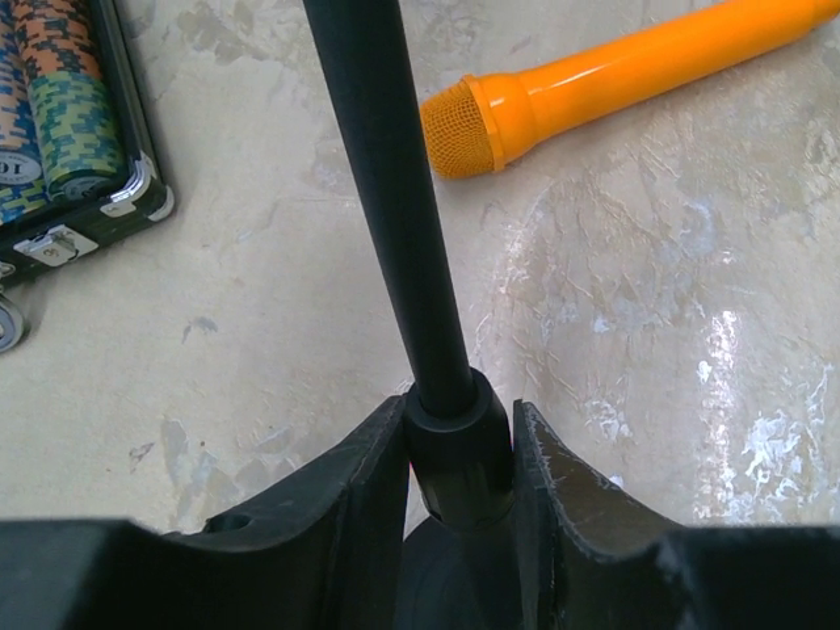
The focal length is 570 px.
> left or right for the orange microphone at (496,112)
Right.
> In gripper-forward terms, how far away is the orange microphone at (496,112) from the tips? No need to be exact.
Around 0.18 m.
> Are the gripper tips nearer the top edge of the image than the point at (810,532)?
Yes.
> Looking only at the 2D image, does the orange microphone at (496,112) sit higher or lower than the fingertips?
Higher.
